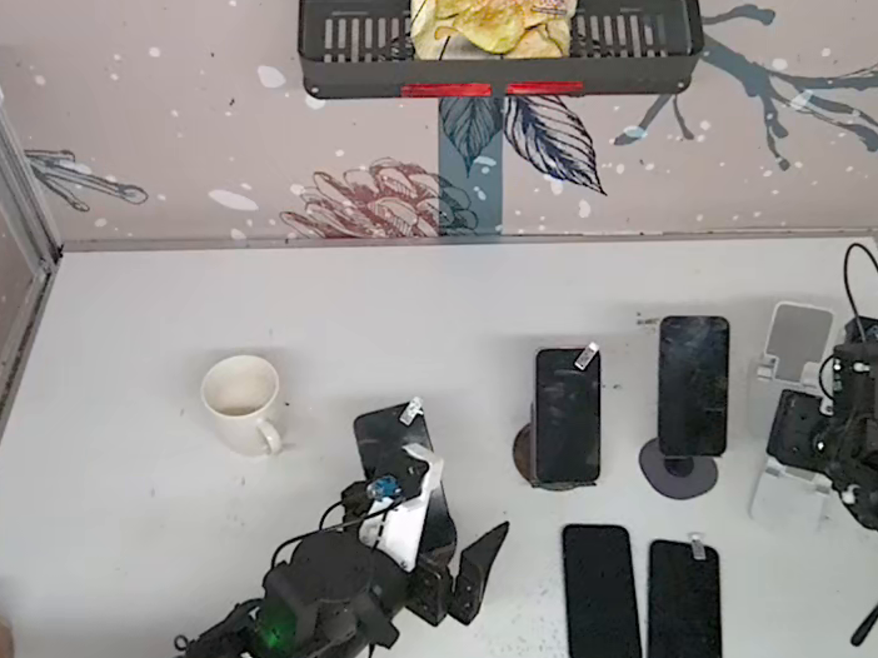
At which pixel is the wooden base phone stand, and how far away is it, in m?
(520, 445), 1.021 m
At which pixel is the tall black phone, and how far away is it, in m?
(693, 400), 0.943 m
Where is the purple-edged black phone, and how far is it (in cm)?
(567, 399), 95.7 cm
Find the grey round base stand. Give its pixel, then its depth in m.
(682, 475), 1.004 m
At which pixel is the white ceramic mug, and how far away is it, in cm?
(240, 390), 100.2 cm
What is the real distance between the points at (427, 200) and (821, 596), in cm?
67.7
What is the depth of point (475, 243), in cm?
125.4
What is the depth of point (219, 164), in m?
1.180
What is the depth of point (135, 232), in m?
1.261
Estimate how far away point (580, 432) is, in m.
0.953
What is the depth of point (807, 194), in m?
1.235
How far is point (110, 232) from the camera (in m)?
1.261
